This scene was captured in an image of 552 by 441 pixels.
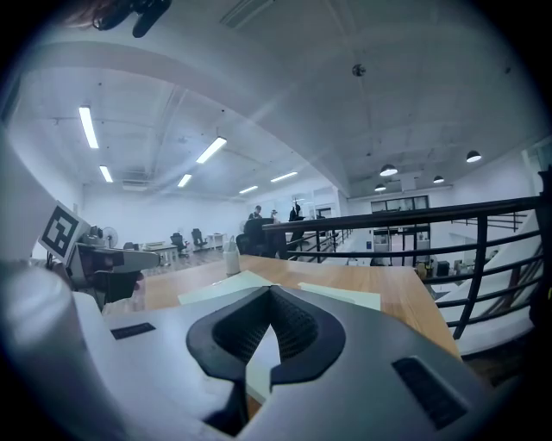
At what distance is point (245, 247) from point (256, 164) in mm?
3900

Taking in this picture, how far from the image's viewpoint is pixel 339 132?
2.860m

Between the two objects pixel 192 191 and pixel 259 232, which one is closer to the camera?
pixel 259 232

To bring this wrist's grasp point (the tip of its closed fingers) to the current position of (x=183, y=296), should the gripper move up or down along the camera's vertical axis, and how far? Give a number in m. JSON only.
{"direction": "down", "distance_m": 0.216}

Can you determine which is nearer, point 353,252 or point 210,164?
point 353,252

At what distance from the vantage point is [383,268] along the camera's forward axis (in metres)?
0.490

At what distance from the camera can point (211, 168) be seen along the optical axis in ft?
13.269

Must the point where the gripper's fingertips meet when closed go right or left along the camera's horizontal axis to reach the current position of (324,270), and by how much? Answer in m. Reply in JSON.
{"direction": "right", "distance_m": 0.265}

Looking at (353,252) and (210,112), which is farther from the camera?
(210,112)

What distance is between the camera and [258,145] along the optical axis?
11.357 ft

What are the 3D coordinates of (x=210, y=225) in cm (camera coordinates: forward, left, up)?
(526.1, 271.6, -15.8)

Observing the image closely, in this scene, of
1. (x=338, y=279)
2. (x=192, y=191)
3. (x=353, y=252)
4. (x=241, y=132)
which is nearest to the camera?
(x=338, y=279)

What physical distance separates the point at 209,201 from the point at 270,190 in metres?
2.749

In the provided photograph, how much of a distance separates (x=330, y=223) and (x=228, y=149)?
373.7cm

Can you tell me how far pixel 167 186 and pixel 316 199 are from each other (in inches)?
230.66

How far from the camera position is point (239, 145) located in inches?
132.00

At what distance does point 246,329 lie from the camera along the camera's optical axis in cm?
7.0

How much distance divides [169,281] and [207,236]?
512.5 centimetres

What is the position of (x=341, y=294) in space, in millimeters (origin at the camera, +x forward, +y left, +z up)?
(302, -182, -196)

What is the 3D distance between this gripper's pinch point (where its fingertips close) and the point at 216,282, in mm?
604

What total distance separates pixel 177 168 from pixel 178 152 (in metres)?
0.841

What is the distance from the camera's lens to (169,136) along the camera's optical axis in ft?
7.550

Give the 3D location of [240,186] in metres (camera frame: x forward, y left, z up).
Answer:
(5.676, 1.503, 1.585)

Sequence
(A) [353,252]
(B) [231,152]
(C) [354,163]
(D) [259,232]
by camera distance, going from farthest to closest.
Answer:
(C) [354,163] > (B) [231,152] > (D) [259,232] > (A) [353,252]

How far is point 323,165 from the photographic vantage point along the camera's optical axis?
2586 mm

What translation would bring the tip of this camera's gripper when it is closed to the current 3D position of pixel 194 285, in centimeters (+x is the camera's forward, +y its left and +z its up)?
(42.6, 37.1, -25.4)

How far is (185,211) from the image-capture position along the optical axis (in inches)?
180.08
